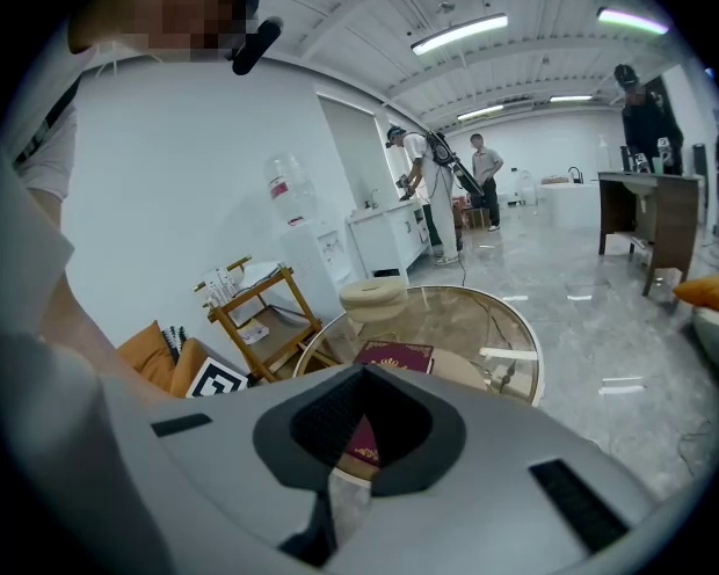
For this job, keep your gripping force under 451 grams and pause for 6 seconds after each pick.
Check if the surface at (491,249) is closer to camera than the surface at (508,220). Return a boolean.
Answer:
True
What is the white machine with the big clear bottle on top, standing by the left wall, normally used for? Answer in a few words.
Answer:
Dispensing drinking water
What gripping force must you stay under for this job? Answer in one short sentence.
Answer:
I must keep my gripping force under 451 grams.
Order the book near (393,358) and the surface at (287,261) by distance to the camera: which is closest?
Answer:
Checking the book near (393,358) against the surface at (287,261), the one with less depth is the book near (393,358).
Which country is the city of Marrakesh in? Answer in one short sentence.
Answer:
Marrakesh is in Morocco.
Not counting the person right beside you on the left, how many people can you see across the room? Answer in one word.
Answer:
Three
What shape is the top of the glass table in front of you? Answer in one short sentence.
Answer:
The glass tabletop is round.
